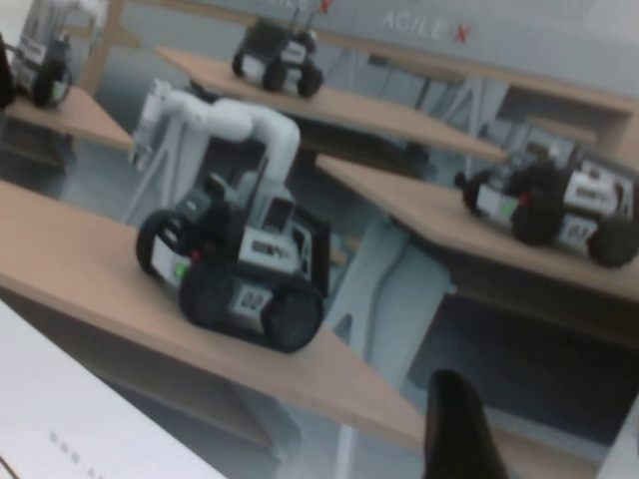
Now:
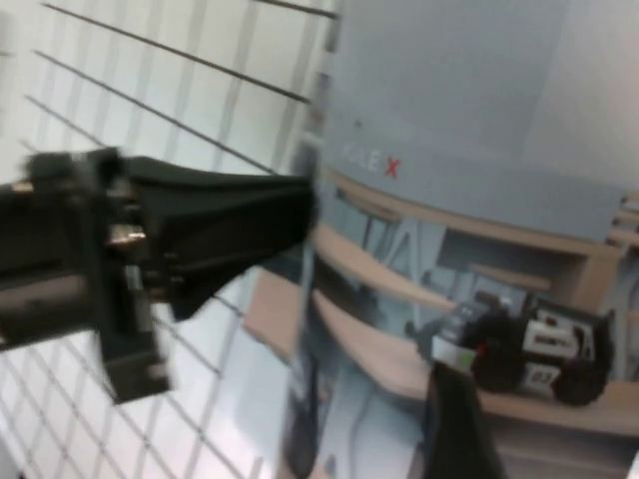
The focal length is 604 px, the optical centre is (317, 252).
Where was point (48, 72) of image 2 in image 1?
out of view
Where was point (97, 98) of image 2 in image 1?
out of view
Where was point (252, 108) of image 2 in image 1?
out of view
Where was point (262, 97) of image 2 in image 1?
out of view
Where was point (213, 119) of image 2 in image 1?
out of view
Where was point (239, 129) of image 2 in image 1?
out of view
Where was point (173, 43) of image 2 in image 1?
out of view
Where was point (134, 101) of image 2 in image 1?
out of view
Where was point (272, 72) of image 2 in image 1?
out of view
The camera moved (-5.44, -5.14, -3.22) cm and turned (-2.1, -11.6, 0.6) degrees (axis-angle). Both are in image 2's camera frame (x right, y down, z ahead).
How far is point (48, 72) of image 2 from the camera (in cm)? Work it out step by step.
In image 1: out of view, so can't triangulate
Estimated depth ~ 52.5 cm
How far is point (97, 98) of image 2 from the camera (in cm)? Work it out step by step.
In image 1: out of view, so can't triangulate
Estimated depth ~ 46.5 cm
